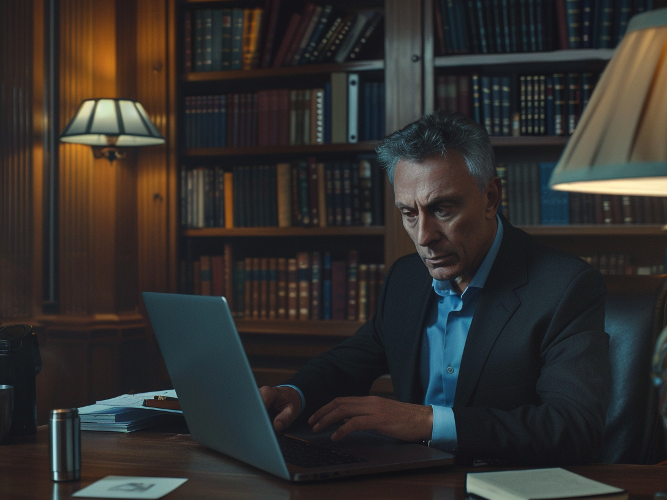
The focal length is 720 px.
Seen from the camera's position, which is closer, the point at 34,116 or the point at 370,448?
the point at 370,448

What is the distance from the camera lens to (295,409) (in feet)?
4.22

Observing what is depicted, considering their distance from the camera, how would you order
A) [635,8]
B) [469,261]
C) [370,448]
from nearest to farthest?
[370,448]
[469,261]
[635,8]

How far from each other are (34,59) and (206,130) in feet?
2.28

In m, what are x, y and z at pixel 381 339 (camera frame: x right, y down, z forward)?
(0.11, 0.20, 1.66)

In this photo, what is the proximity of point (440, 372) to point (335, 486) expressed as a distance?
680 millimetres

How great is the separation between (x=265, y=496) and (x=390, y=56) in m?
2.15

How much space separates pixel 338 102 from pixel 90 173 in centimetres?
100

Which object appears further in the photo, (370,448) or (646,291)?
(646,291)

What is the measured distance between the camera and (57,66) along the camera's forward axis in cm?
272

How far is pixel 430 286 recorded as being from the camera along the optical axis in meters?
1.59

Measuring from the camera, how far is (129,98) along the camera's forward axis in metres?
2.93

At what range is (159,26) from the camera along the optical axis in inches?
116

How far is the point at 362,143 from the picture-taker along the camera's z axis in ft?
9.12

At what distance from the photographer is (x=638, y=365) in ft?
4.71

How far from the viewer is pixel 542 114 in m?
2.66

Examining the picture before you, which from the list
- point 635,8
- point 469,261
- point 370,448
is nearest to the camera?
point 370,448

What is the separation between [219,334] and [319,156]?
2.11 meters

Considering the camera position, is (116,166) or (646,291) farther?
(116,166)

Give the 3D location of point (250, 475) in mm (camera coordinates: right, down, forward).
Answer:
(-110, 298, 953)

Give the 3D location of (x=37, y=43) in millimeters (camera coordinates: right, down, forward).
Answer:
(-1087, -760, 2632)

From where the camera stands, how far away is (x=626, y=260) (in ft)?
8.76

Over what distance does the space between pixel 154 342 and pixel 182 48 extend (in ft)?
4.00
